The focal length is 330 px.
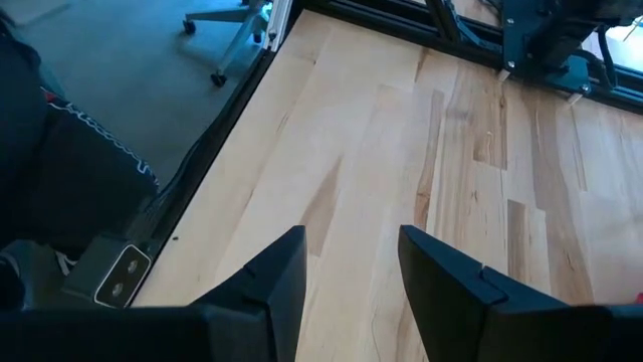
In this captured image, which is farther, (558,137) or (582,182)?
(558,137)

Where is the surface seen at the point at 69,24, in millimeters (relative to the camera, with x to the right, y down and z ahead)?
(-1173, -710, 1460)

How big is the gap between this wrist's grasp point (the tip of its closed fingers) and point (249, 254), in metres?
0.206

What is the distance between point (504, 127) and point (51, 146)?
0.761m

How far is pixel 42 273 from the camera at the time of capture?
95.1 centimetres

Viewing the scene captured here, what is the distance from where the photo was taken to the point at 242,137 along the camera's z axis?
0.355 metres

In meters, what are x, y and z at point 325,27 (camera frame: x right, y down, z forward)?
(-0.005, -0.222, 0.469)

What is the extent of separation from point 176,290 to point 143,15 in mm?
1747

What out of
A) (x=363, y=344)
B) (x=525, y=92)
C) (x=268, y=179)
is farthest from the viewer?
(x=525, y=92)

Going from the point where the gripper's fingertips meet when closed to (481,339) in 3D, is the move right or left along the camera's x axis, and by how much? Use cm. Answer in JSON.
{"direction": "right", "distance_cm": 1.8}

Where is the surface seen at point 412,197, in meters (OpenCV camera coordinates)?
(0.090, 0.017, 0.348)

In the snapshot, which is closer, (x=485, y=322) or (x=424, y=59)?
(x=485, y=322)

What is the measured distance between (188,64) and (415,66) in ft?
4.228

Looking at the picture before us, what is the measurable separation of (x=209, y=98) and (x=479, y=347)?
1457 millimetres

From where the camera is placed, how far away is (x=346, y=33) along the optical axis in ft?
1.536

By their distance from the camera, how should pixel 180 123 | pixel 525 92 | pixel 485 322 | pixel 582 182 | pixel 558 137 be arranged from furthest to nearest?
pixel 180 123 → pixel 525 92 → pixel 558 137 → pixel 582 182 → pixel 485 322

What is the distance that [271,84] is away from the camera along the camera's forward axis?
39.9 centimetres

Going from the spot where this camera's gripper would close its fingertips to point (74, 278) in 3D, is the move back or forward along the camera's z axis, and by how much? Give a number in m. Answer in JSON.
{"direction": "forward", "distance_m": 0.105}

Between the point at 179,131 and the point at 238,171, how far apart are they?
1.064 m

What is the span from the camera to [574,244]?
34.8 centimetres

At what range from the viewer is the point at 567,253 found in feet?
1.118

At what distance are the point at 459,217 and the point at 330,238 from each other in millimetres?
142

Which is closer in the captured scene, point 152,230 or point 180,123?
point 152,230

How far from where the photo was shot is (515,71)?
449 millimetres

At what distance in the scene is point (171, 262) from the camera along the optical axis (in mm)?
279

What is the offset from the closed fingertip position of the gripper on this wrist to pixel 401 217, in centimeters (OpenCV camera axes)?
(6.4, 1.9, 22.5)

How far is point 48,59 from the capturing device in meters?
1.344
